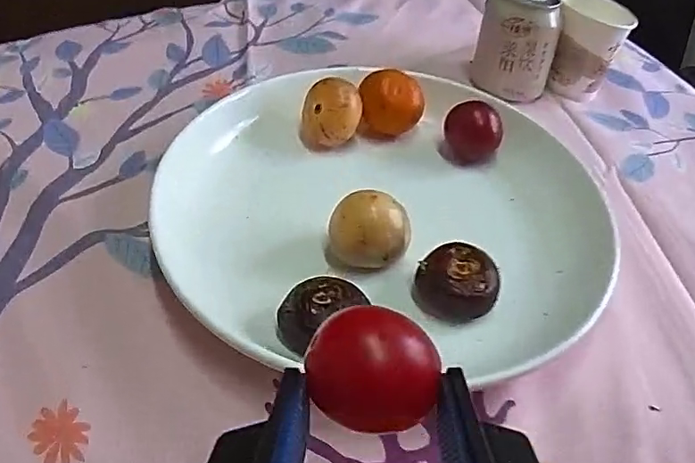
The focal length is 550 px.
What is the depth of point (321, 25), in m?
0.485
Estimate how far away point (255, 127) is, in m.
0.344
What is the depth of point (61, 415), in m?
0.214
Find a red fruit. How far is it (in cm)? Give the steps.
Pixel: (370, 365)
Edges: (305, 369), (442, 369)
Size in pixels = 442 - 305 = 137 px
Physical size: about 3.0 cm
Depth = focal length * physical size / size in pixels = 550 * 3.0 / 137 = 12.0 cm
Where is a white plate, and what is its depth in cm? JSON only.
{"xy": [242, 204], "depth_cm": 30.9}
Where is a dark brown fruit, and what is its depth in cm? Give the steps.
Pixel: (455, 285)
Edges: (417, 271), (497, 294)
Size in pixels = sqrt((497 - 417)^2 + (294 - 271)^2) = 83 px
Physical size: about 4.0 cm
Depth = focal length * physical size / size in pixels = 550 * 4.0 / 83 = 26.5 cm
